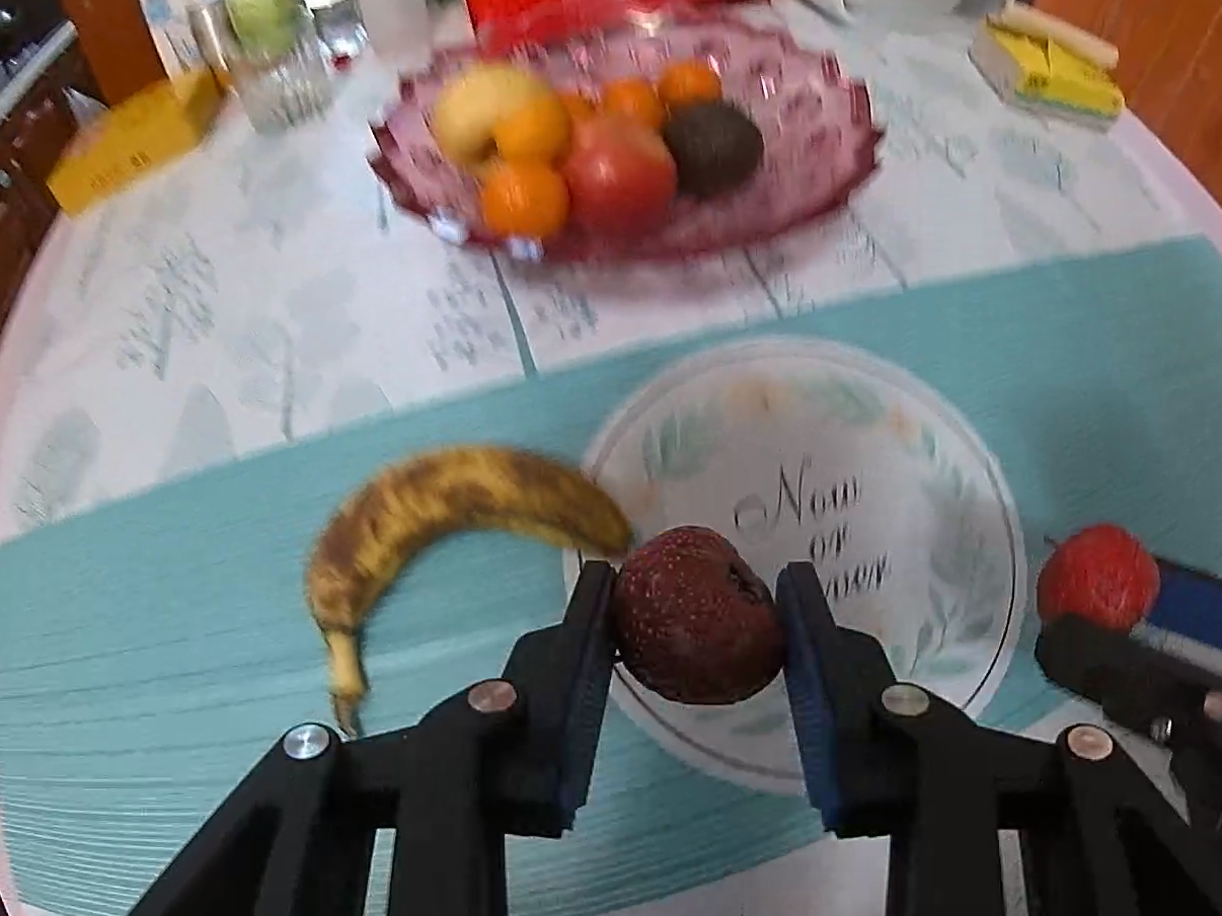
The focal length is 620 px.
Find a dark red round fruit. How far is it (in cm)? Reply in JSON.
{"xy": [697, 615], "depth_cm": 10.1}
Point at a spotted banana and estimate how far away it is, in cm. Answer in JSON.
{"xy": [459, 514], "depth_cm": 22.8}
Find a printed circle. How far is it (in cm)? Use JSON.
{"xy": [824, 509], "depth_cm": 26.4}
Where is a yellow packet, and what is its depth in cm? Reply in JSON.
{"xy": [1047, 63], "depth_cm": 43.2}
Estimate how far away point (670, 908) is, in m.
0.18
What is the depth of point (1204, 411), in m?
0.31
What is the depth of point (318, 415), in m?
0.27
